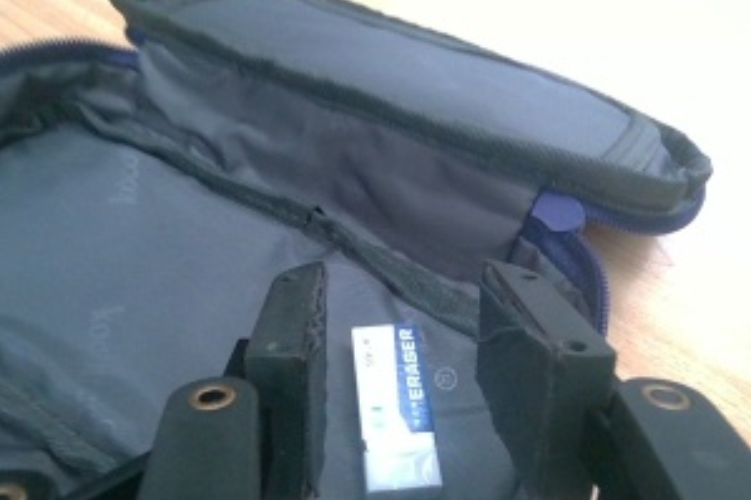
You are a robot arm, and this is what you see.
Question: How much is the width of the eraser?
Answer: ~0.017m

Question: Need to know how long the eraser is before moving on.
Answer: ~0.044m

